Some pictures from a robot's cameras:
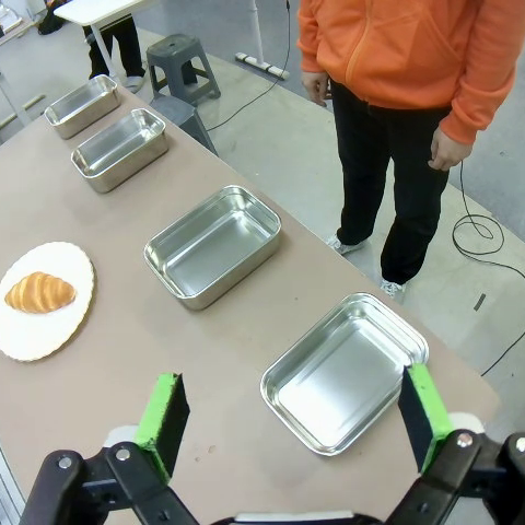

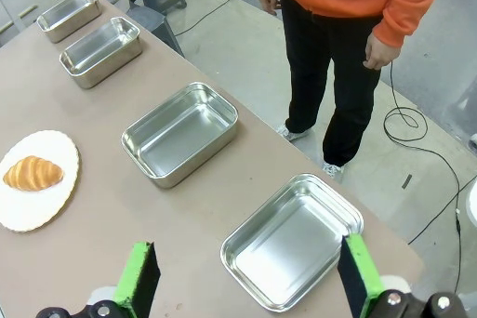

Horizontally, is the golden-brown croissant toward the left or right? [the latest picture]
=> Left.
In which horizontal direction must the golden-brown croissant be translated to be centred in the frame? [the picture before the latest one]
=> Right.
